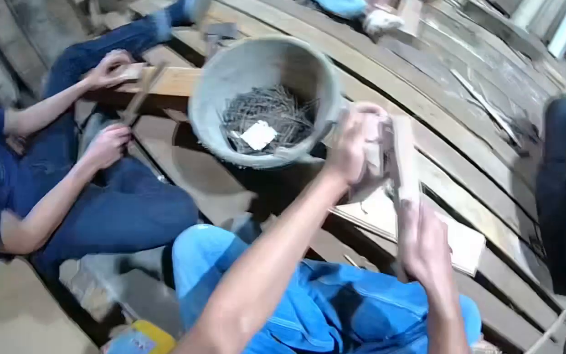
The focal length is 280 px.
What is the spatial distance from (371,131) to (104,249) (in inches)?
24.93

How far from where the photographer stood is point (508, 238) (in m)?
0.568

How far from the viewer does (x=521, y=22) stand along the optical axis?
0.970 meters

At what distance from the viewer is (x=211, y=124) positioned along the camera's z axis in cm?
55.5

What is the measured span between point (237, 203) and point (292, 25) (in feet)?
1.877

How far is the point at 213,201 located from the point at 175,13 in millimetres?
665

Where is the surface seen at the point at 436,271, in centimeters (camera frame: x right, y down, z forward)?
(18.2, 11.4, 28.6)

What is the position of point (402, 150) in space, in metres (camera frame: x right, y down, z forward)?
(0.161, -0.036, 0.353)

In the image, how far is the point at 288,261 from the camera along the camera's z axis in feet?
1.069

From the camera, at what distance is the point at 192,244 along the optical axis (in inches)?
17.00

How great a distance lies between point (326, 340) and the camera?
471 mm

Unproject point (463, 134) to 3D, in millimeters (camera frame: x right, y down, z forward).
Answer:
(512, -125, 678)

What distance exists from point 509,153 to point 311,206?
28.71 inches

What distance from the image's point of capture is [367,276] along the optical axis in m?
0.525

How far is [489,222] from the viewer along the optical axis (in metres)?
0.590

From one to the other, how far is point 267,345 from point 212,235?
0.740ft

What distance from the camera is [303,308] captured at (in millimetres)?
493
